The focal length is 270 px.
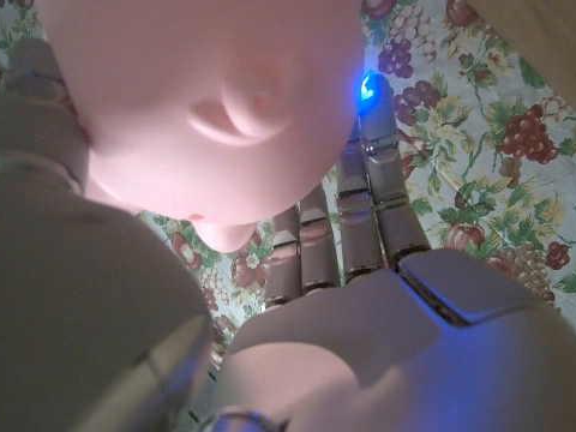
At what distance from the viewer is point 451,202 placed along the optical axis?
0.460 meters

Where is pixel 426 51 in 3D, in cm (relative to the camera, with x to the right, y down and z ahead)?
(23.2, -25.3, 43.8)

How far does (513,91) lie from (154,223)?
0.760 metres

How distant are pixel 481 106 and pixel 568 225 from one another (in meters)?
0.238

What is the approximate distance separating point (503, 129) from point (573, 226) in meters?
0.195

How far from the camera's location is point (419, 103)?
45.2cm

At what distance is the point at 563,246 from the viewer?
0.429m

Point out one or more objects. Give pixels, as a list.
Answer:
- piggy bank [217,108]

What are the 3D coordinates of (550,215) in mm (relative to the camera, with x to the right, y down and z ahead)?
(447, -1, 427)

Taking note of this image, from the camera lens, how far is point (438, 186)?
462mm

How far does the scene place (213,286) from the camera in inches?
25.18

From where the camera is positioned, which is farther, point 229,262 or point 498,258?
point 229,262

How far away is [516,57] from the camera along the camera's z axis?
408 mm

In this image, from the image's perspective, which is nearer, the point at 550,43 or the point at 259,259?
the point at 550,43

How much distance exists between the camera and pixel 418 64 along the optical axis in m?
0.444

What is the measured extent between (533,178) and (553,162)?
0.036 m

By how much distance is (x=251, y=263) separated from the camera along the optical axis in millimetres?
593

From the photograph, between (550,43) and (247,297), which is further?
(247,297)
